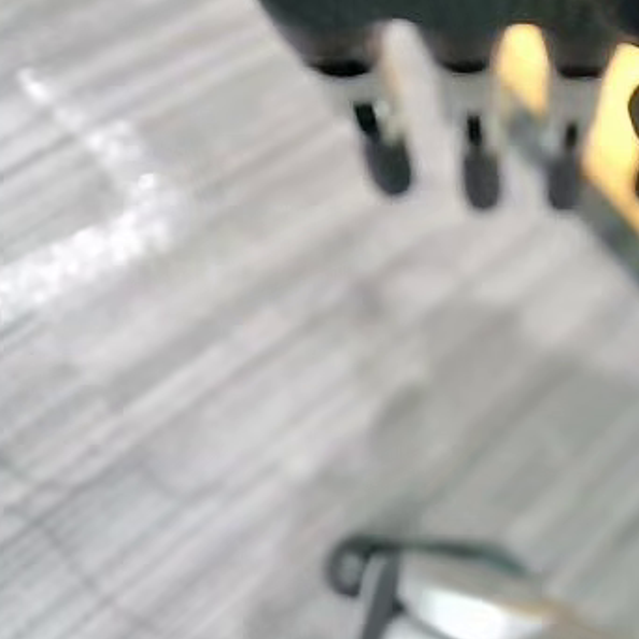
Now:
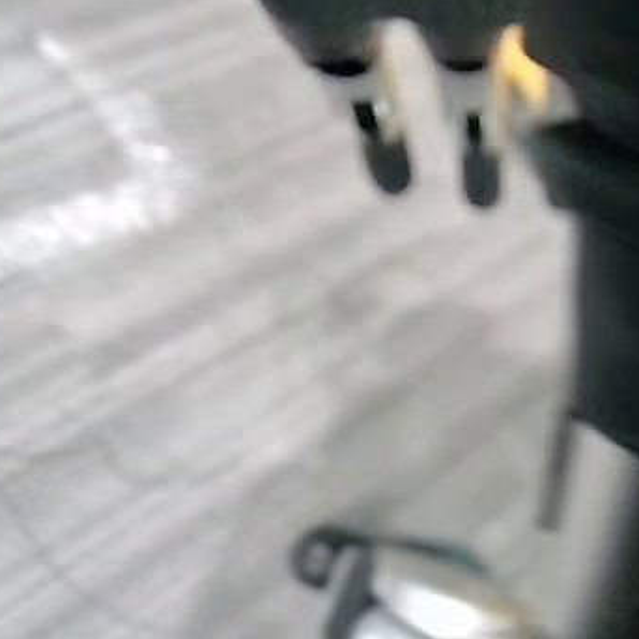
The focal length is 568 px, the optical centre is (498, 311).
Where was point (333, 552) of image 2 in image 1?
[364, 560]
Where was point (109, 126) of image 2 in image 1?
[97, 158]
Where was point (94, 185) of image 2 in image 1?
[90, 220]
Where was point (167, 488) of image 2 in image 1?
[196, 512]
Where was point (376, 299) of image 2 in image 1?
[382, 305]
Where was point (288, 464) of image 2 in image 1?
[313, 476]
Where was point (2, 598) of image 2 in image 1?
[50, 635]
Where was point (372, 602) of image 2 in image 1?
[399, 609]
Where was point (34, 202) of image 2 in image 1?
[34, 243]
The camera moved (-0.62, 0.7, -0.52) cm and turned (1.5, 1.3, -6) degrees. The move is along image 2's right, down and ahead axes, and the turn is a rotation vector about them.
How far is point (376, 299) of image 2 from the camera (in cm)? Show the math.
Same point in image 1: (382, 305)
Lens distortion: small
Corrected for the turn = (382, 305) rotated by (-1.5, -1.3, 6) degrees = (369, 307)
Disparity in y = 307 − 299 = 8 px, too small to triangulate
Depth by eye ≈ 60.0 cm
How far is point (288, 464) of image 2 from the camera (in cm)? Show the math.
Same point in image 1: (313, 476)
Lens distortion: small
Corrected for the turn = (313, 476) rotated by (-1.5, -1.3, 6) degrees = (280, 472)
Disparity in x = 280 − 288 = -8 px, too small to triangulate
Depth by eye ≈ 53.5 cm
